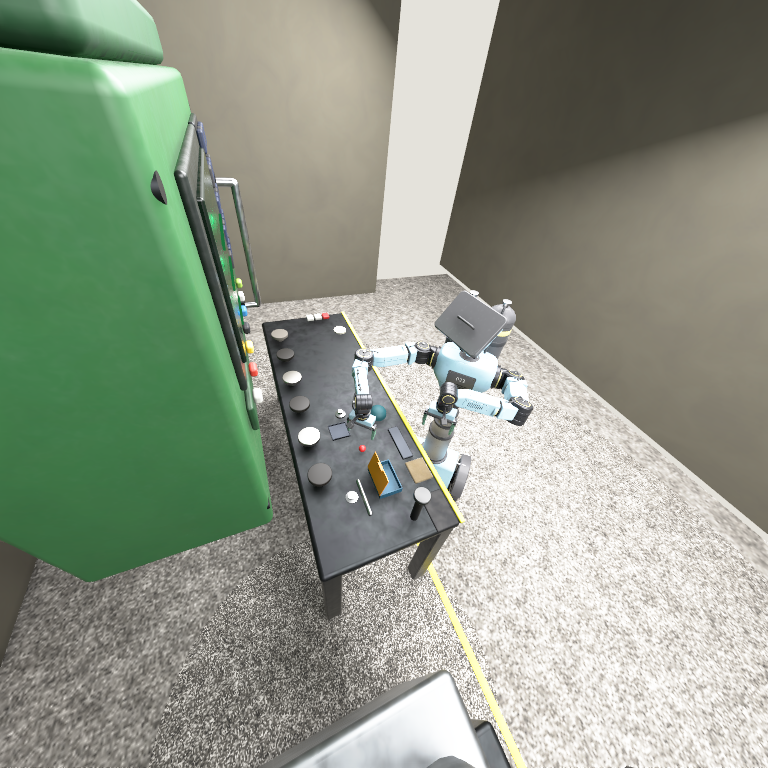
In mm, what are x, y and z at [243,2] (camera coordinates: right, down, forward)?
(-1083, -2940, 2347)

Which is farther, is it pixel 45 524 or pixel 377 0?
pixel 377 0

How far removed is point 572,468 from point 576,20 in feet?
13.527

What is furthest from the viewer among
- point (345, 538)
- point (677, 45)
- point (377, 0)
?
point (377, 0)

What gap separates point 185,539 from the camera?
1076mm

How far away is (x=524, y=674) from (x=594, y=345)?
9.787ft

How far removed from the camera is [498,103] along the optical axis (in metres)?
3.785

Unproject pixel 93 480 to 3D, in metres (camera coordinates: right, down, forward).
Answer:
(-0.712, 0.237, 0.747)

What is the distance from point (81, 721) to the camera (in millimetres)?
1347

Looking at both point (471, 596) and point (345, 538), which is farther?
point (471, 596)

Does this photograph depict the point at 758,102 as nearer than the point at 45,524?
No

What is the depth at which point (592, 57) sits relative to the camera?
278.2 cm

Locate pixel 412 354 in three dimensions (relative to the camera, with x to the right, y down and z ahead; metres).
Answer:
(0.145, -0.150, 1.552)

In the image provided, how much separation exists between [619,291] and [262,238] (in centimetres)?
378.9

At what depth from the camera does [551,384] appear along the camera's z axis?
3394 millimetres

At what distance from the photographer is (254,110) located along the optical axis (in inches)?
108.85

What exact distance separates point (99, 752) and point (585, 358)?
14.593 feet

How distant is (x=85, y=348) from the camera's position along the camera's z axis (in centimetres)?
54.3

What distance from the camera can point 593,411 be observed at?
10.316 feet

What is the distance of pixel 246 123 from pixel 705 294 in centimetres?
417.5

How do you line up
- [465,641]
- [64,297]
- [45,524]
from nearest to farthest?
[64,297] < [45,524] < [465,641]

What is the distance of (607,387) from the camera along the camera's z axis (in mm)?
3238

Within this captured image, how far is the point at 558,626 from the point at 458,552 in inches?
25.62
